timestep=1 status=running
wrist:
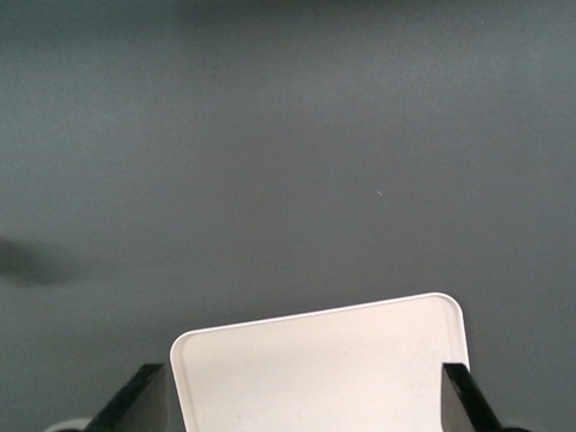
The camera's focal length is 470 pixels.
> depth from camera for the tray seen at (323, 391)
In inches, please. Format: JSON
{"value_in": 23.9}
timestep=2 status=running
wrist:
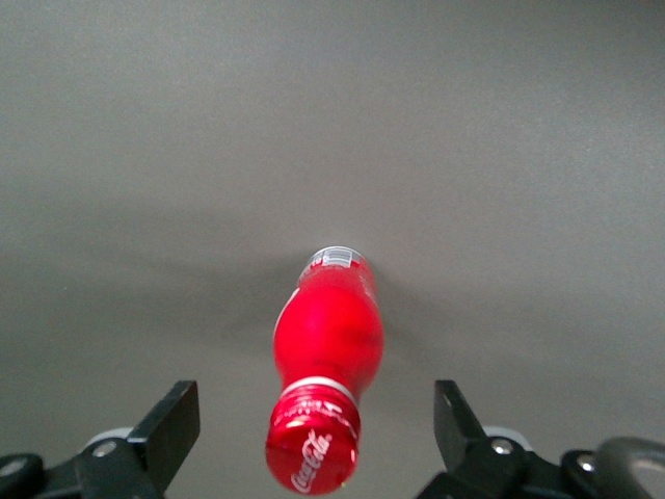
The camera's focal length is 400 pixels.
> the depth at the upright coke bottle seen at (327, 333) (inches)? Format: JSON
{"value_in": 5.9}
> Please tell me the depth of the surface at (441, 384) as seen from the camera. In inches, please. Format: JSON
{"value_in": 5.2}
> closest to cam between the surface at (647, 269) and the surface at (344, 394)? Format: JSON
{"value": "surface at (344, 394)"}
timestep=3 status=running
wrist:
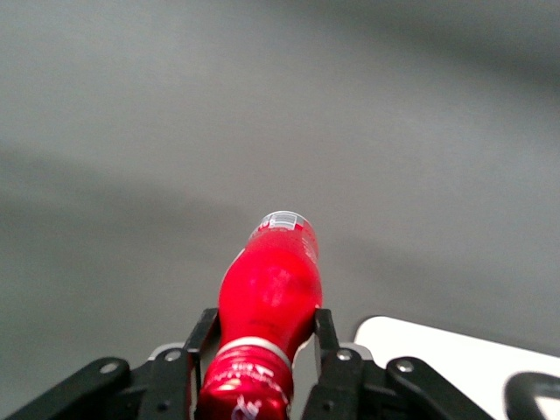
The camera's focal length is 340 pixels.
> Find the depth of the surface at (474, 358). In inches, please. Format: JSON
{"value_in": 21.0}
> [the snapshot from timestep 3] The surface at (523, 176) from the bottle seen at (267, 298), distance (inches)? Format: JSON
{"value_in": 19.6}
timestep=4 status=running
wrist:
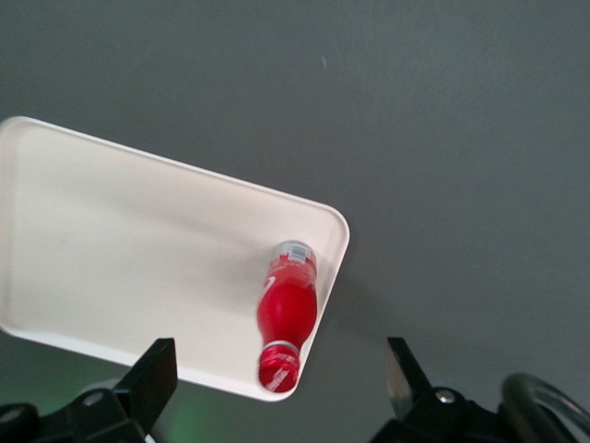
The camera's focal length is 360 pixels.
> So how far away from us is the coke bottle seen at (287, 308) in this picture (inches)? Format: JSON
{"value_in": 10.3}
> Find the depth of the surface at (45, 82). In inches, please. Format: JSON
{"value_in": 13.9}
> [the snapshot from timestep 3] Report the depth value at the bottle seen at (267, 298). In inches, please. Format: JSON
{"value_in": 5.0}
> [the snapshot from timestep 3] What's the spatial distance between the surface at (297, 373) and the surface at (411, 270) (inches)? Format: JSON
{"value_in": 9.7}
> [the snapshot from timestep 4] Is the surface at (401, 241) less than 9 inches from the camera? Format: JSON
{"value": false}
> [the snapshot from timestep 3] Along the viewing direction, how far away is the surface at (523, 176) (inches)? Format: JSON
{"value_in": 18.7}
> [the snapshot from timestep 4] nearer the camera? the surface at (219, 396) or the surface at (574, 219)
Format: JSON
{"value": "surface at (574, 219)"}
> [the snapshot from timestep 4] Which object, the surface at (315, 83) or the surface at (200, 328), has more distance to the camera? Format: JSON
{"value": "surface at (200, 328)"}
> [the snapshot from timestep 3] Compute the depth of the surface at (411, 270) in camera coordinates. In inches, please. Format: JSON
{"value_in": 19.9}
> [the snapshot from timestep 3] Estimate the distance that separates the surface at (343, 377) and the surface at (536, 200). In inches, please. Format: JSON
{"value_in": 20.6}
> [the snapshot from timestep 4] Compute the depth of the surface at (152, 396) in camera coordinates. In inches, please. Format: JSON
{"value_in": 4.7}
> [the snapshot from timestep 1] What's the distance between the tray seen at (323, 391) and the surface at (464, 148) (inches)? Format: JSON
{"value_in": 14.3}
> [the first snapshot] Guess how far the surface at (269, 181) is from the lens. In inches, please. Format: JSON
{"value_in": 23.1}
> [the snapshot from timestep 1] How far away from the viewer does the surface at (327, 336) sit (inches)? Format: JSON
{"value_in": 23.6}
